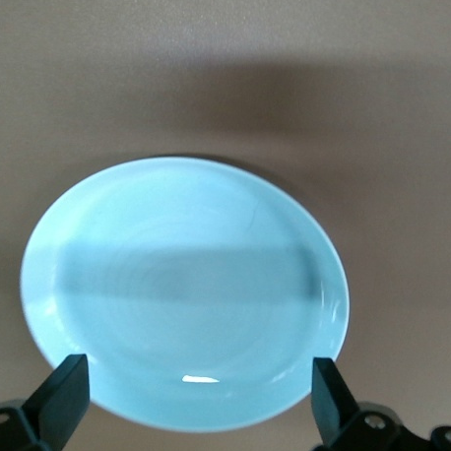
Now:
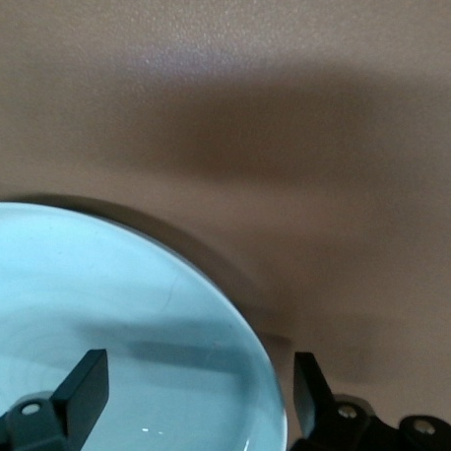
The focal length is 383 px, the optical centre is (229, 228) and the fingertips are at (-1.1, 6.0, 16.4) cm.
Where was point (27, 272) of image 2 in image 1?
[148, 214]
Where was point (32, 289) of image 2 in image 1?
[152, 228]
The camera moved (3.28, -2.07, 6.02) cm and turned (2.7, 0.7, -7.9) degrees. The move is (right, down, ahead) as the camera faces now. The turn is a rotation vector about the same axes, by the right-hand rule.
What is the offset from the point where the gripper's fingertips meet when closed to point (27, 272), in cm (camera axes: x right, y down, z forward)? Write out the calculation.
In image 1: (148, 214)
Lens distortion: small
With the camera's turn undone = (148, 214) rotated by (-2.7, -0.7, 7.9) degrees = (145, 221)
Parallax in x = 145 - 27 = 118 px
Pixels from centre = 145 - 229 = -84 px
Depth = (focal length * move right - pixels from centre * move ahead) / parallax = (383 * 3.28 - (-84) * 6.02) / 118 = (1256.24 - (-505.68)) / 118 = 1761.92 / 118 = 14.9 cm
Right of the camera = (x - centre x) * depth / focal length = (27 - 229) * 14.9 / 383 = -7.9 cm
Down from the camera = (y - centre y) * depth / focal length = (272 - 228) * 14.9 / 383 = 1.7 cm
Offset = (right, down, depth) - fingertips = (-7.9, 1.7, 14.9) - (-1.1, 6.0, 16.4) = (-6.8, -4.3, -1.5) cm
Between the fingers? no
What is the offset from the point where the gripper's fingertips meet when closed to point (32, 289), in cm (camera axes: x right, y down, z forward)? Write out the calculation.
In image 1: (152, 228)
Lens distortion: small
With the camera's turn undone = (152, 228) rotated by (-2.7, -0.7, 7.9) degrees = (147, 235)
Parallax in x = 147 - 32 = 115 px
Pixels from centre = 147 - 229 = -82 px
Depth = (focal length * move right - pixels from centre * move ahead) / parallax = (383 * 3.28 - (-82) * 6.02) / 115 = (1256.24 - (-493.64)) / 115 = 1749.88 / 115 = 15.2 cm
Right of the camera = (x - centre x) * depth / focal length = (32 - 229) * 15.2 / 383 = -7.8 cm
Down from the camera = (y - centre y) * depth / focal length = (289 - 228) * 15.2 / 383 = 2.4 cm
Offset = (right, down, depth) - fingertips = (-7.8, 2.4, 15.2) - (-1.1, 6.0, 16.4) = (-6.7, -3.6, -1.2) cm
Between the fingers? no
